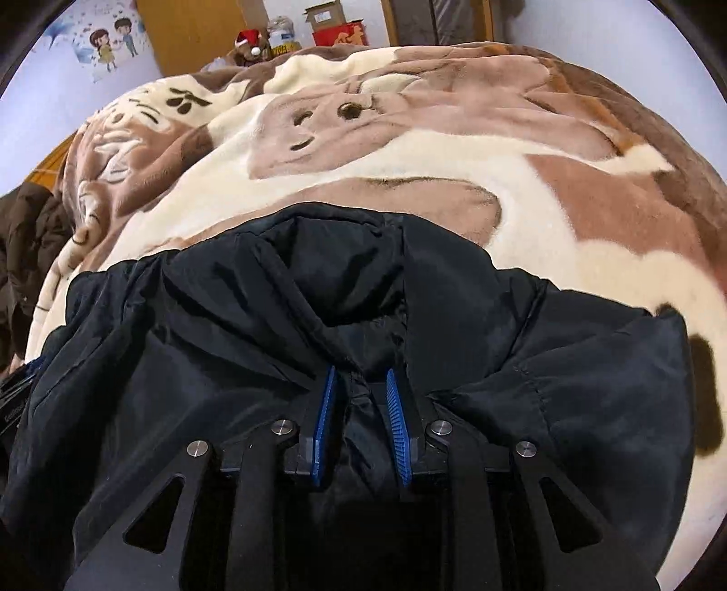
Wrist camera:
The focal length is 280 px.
i need the depth for pixel (537,216)
Round it. Tell me briefly. I'd estimate 0.15 m.
Pixel (525,188) or pixel (445,159), which one's closer? Tell me briefly. Pretty sure it's pixel (525,188).
Which is more close to camera, pixel (349,72) or pixel (388,162)? Tell me briefly. It's pixel (388,162).
Estimate, in the real 3D scene, the distance from pixel (532,212) to pixel (223,319). Round it. Tell me briefly. Roughly 0.19 m.
Depth to pixel (223,319), please. Round it. Tell me briefly. Roughly 0.12 m.
Is pixel (532,212) less than 0.08 m out from the lens? True or false? false
Between pixel (445,159) and pixel (537,216), how far is it? Round it. Tell me briefly. About 0.09 m, straight-line.
